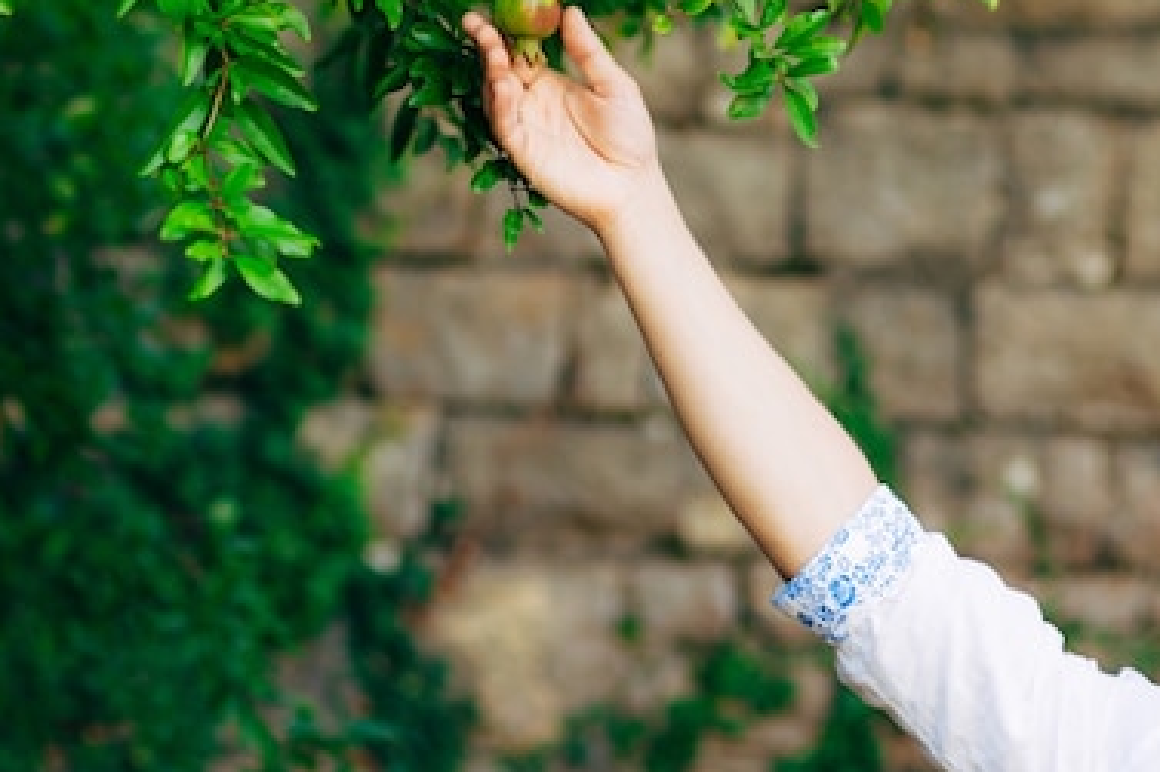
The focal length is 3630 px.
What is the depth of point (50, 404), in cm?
372.6
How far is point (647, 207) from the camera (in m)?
2.459
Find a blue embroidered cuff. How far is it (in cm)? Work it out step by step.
Pixel: (853, 567)
Edge pixels: (801, 622), (906, 509)
Apparent span = √((906 − 801)² + (622 − 509)²) = 154 px
Real span ≈ 10.7 cm
Distance = focal length × real span ÷ apparent span = 3630 × 10.7 ÷ 154 = 252.2 cm
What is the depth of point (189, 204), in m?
2.190
